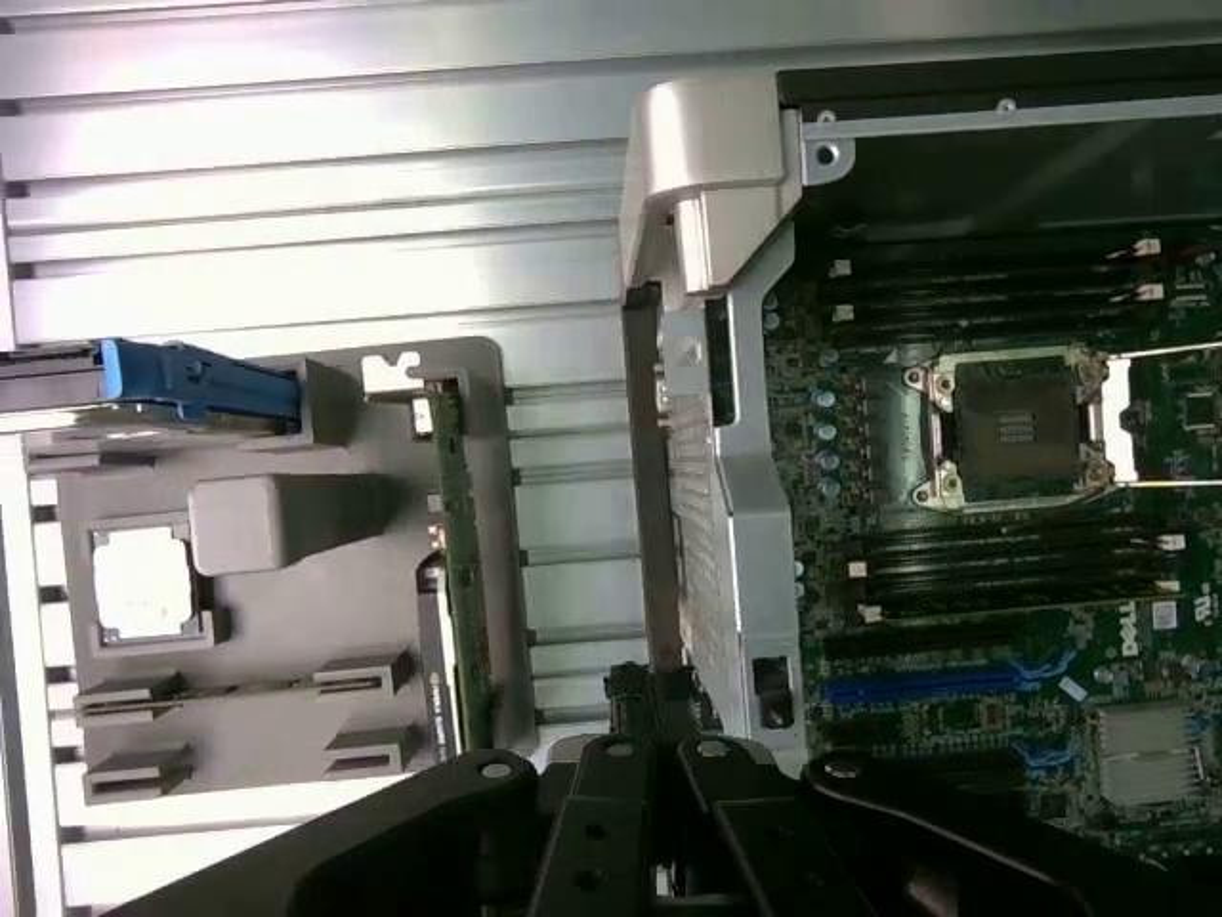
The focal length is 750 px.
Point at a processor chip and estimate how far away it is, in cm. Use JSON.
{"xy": [1016, 405], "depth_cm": 35.4}
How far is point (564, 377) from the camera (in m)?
0.373
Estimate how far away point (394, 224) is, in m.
0.370
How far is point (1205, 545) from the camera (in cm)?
35.7
